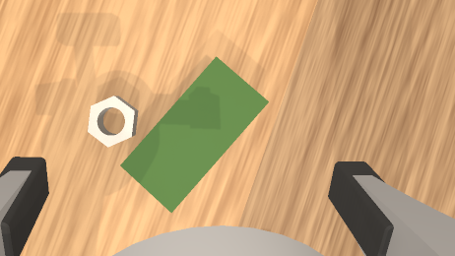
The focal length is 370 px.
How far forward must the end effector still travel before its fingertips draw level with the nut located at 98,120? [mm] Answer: 193 mm along the approach axis.
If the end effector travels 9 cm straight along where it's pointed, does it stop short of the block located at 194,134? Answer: yes
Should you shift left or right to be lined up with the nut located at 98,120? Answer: That's left.
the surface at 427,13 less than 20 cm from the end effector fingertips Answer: no
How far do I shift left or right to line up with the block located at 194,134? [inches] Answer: Around 0.6 in to the right.
